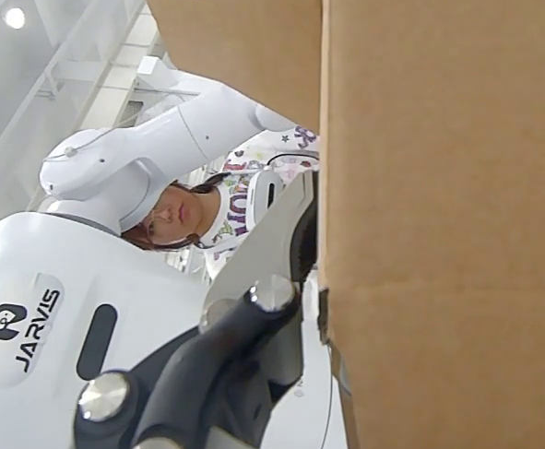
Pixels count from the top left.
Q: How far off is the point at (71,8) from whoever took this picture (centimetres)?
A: Maybe 537.2 centimetres.
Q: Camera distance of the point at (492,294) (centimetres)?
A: I'd say 6.3 centimetres.
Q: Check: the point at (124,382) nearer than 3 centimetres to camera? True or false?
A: False
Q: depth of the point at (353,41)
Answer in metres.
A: 0.084 metres, roughly.
